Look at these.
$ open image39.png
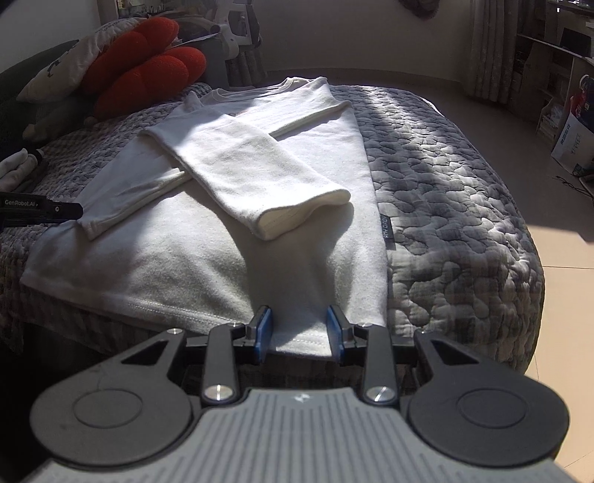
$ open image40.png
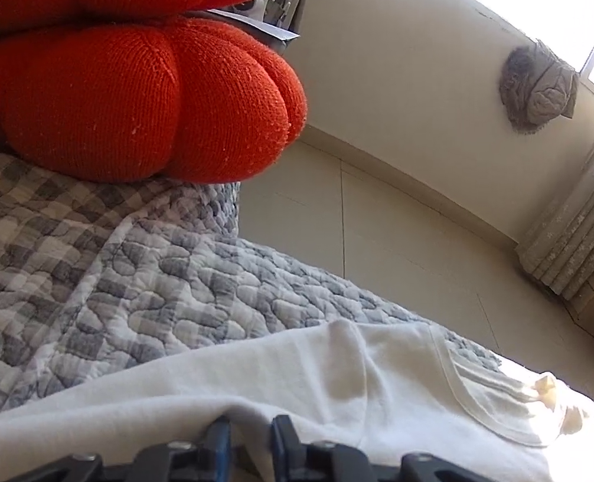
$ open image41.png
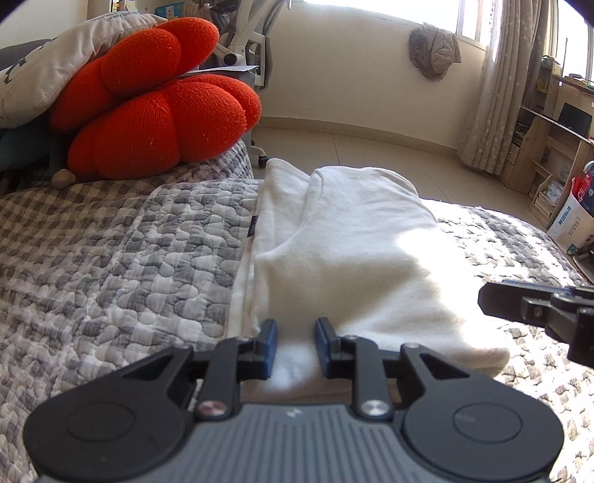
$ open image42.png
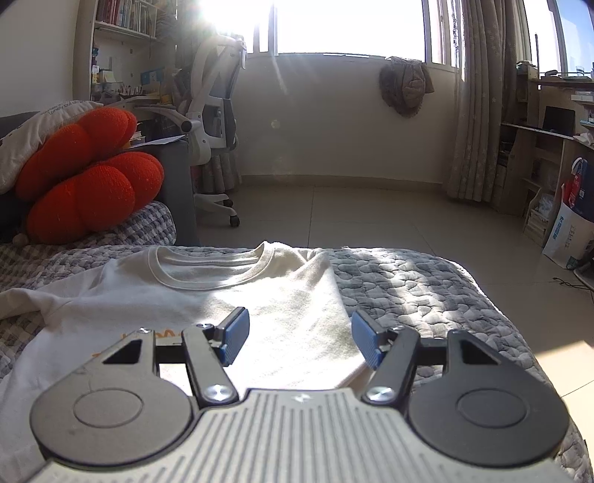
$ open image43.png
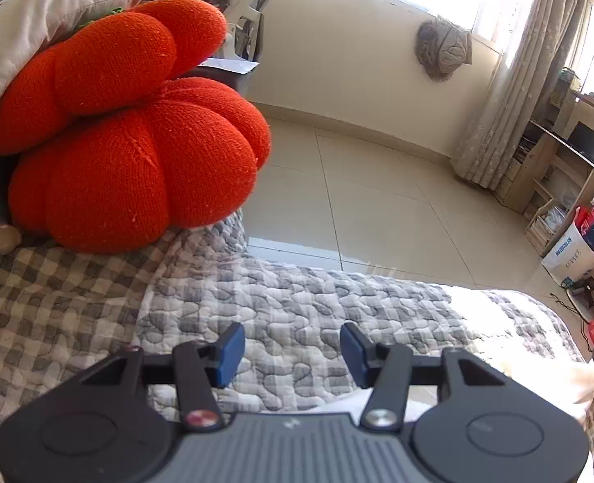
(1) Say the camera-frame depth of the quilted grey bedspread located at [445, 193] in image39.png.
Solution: 22.3 cm
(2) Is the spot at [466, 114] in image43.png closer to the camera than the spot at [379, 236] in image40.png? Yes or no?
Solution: no
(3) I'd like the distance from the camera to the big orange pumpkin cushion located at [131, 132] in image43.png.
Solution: 25.5 cm
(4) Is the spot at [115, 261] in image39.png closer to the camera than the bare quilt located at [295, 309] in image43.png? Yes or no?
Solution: yes
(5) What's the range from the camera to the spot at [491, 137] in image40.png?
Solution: 208.8 cm
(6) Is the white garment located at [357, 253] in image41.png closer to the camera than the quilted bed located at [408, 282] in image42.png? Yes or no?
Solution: yes
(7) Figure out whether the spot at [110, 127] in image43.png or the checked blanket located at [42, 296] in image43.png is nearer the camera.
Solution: the checked blanket located at [42, 296] in image43.png
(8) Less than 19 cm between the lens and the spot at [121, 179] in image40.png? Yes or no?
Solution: no
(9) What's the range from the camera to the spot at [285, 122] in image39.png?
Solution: 30.8 cm
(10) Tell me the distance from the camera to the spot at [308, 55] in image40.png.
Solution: 202.0 cm
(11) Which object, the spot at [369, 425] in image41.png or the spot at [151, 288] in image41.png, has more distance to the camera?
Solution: the spot at [151, 288] in image41.png
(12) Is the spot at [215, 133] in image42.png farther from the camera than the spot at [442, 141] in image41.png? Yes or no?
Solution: no
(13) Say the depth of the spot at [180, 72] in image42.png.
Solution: 110.2 cm
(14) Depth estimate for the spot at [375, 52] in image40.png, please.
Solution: 198.6 cm
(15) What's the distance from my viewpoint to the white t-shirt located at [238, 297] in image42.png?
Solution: 26.2 cm
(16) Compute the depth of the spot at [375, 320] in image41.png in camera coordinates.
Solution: 15.2 cm
